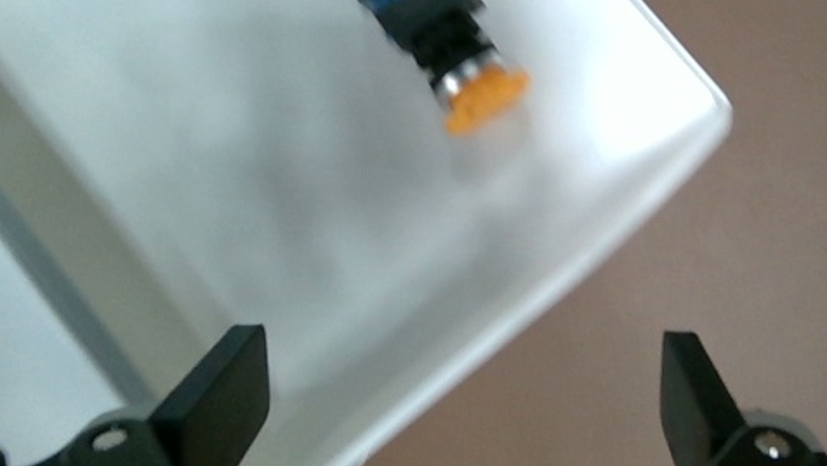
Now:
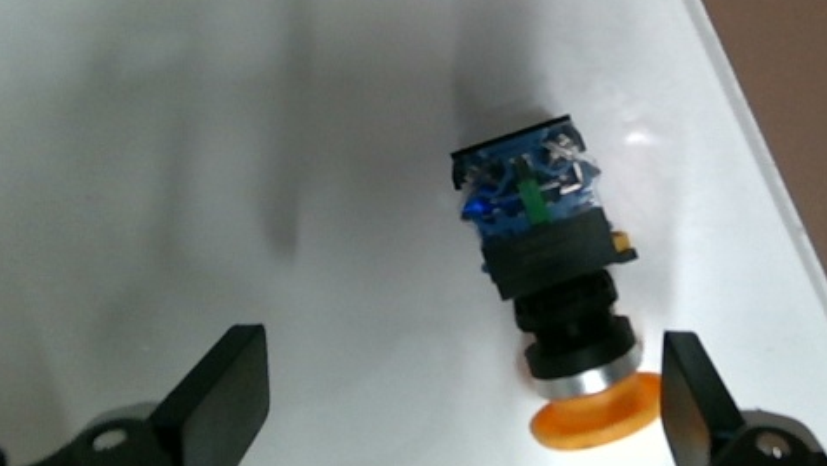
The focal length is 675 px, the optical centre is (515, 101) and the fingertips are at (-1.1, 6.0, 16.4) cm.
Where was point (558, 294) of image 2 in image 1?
[433, 31]
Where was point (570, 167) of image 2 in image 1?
out of view
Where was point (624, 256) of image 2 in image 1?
out of view
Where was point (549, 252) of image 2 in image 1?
[418, 5]
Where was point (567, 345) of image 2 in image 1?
[446, 60]
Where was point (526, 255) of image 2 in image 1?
[404, 11]
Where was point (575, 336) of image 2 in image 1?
[451, 54]
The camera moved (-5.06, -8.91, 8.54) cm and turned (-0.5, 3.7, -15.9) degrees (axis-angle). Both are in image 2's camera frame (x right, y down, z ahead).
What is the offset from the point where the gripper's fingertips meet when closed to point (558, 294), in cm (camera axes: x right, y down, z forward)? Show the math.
In image 1: (433, 31)
Lens distortion: small
Corrected for the turn = (433, 31) rotated by (0.5, -3.7, 15.9) degrees = (412, -2)
Shift in y = -2 − 294 = -296 px
Pixels from centre = -2 − 101 = -103 px
Depth = (focal length × move down − pixels from centre × move ahead) ÷ shift = (675 × (-8.91) − (-103) × 8.54) ÷ (-296) = (-6014.25 − (-879.62)) ÷ (-296) = -5134.63 ÷ (-296) = 17.3 cm
Right of the camera = (x − centre x) × depth ÷ focal length = (558 − 515) × 17.3 ÷ 675 = 1.1 cm
Down from the camera = (y − centre y) × depth ÷ focal length = (294 − 101) × 17.3 ÷ 675 = 4.9 cm
Offset = (right, down, depth) − fingertips = (1.1, 4.9, 17.3) − (-1.1, 6.0, 16.4) = (2.2, -1.1, 0.9) cm
Between the fingers? maybe
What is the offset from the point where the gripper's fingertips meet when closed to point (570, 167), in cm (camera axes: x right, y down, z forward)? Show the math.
In image 1: out of view, so can't triangulate
Estimated depth ≈ 17.6 cm
Right of the camera = (x − centre x) × depth ÷ focal length = (570 − 515) × 17.6 ÷ 675 = 1.4 cm
Down from the camera = (y − centre y) × depth ÷ focal length = (167 − 101) × 17.6 ÷ 675 = 1.7 cm
Offset = (right, down, depth) − fingertips = (1.4, 1.7, 17.6) − (-1.1, 6.0, 16.4) = (2.5, -4.3, 1.2) cm
Between the fingers? no
